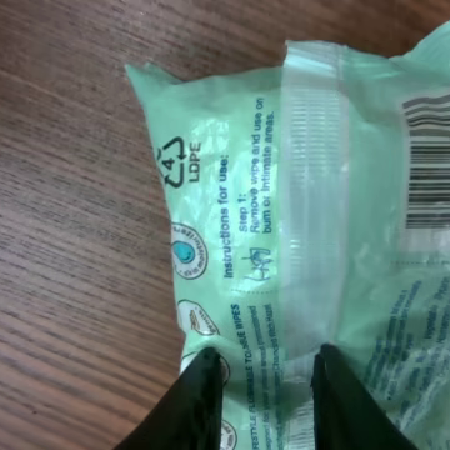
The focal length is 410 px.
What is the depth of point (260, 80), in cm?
8.3
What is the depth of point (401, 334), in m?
0.088
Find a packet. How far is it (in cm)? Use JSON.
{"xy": [345, 158], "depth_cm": 7.5}
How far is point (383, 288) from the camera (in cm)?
8.5
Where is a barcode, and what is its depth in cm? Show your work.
Pixel: (448, 118)
Edge pixels: (448, 93), (449, 244)
Size in the image = √((449 - 448)² + (244 - 93)²) = 151 px
Physical size ≈ 2.9 cm
Depth = focal length × physical size / size in the image = 410 × 2.9 / 151 = 7.9 cm
